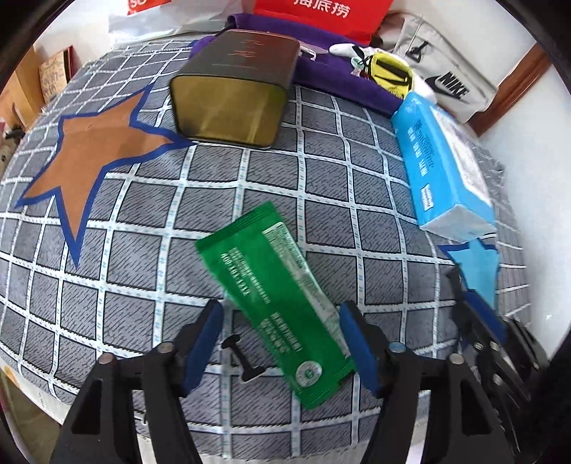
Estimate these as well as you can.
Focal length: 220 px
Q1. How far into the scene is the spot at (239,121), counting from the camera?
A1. About 0.133 meters.

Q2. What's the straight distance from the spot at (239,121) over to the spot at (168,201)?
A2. About 0.074 meters.

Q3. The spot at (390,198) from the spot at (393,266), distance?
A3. About 0.064 meters.

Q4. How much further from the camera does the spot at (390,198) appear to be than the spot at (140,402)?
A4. About 0.090 meters.

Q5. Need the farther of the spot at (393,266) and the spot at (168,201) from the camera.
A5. The spot at (393,266).

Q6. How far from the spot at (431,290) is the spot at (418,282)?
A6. About 0.020 meters.

